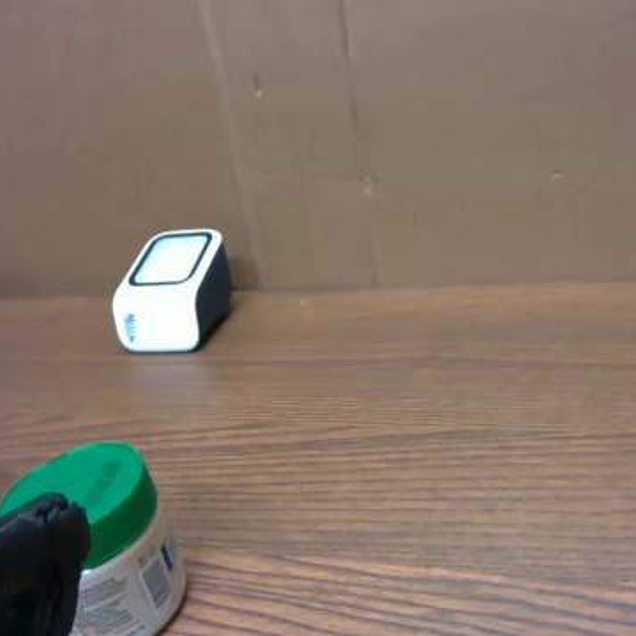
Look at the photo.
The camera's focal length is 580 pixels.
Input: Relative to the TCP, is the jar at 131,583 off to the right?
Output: No.
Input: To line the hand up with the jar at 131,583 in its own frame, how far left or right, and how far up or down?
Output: You'd move 11.6 cm left and 15.1 cm down.
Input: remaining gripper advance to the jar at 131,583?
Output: Something like 11.5 cm.
